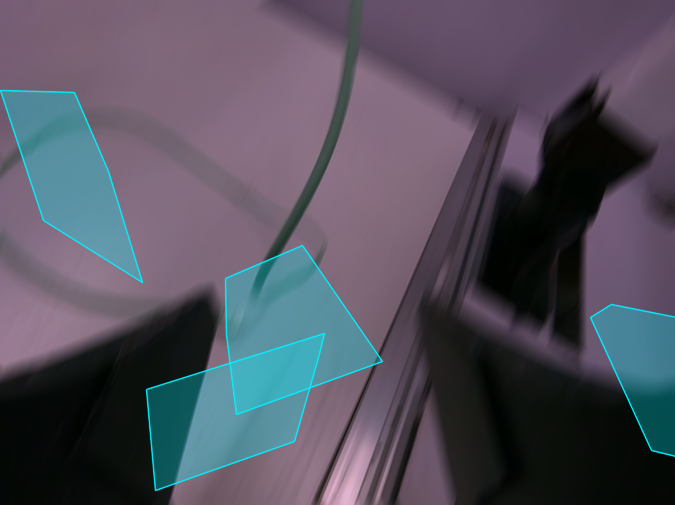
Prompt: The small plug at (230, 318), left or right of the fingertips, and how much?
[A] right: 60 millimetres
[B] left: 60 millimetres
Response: B

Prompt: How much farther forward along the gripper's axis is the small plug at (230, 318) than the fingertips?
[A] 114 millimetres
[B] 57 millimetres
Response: B

